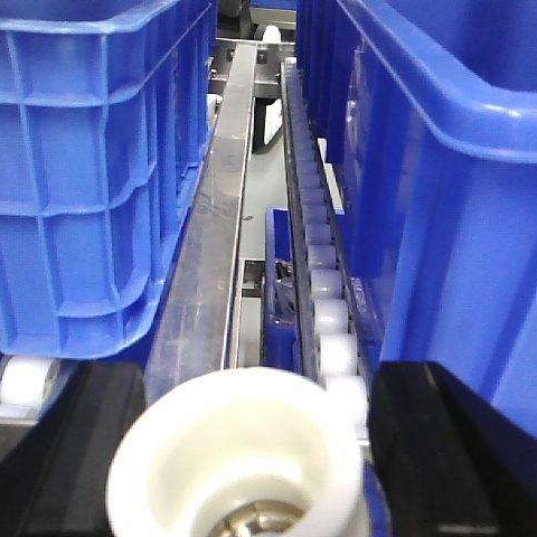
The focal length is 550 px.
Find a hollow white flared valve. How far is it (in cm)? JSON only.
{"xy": [29, 375], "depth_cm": 29.6}
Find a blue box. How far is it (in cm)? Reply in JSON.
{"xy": [54, 122], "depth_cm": 23.4}
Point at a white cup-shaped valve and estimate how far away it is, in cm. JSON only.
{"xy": [243, 450], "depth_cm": 9.3}
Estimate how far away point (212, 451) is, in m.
0.090
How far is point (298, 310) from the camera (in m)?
0.398
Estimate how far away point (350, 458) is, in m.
0.084
